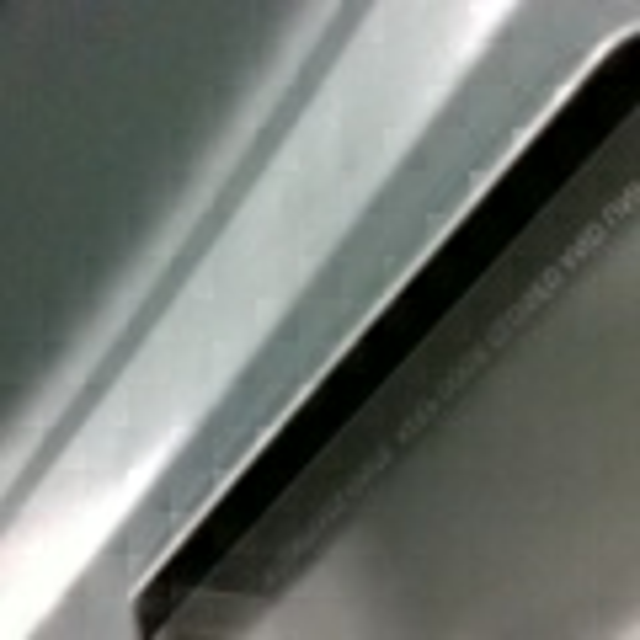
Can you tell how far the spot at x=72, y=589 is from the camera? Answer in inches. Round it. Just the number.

5

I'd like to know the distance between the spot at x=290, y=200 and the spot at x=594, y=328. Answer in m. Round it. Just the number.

0.08

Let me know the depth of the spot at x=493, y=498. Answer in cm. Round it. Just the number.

17

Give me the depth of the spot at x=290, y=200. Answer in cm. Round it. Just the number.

11

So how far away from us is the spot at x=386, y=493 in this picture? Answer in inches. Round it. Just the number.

8

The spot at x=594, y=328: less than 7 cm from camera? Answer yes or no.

No.

